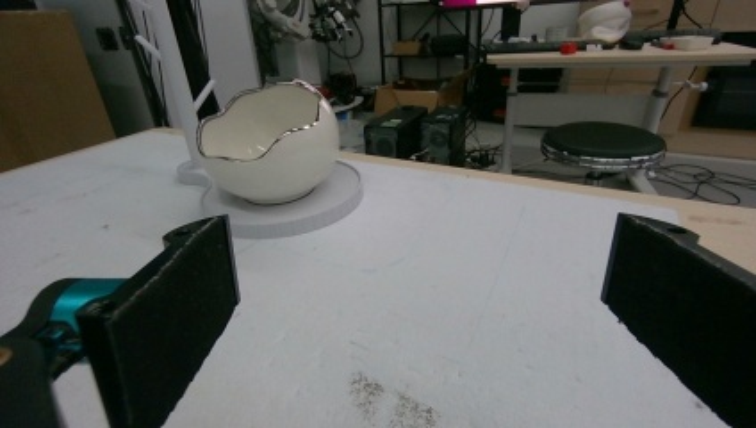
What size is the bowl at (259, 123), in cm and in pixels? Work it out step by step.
True size: about 12.7 cm
Edge pixels: (200, 162), (337, 129)
Size in the image = sqrt((337 - 200)^2 + (162 - 129)^2) = 141 px
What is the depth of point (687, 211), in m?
0.36
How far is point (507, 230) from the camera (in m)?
0.34
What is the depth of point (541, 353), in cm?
21.8
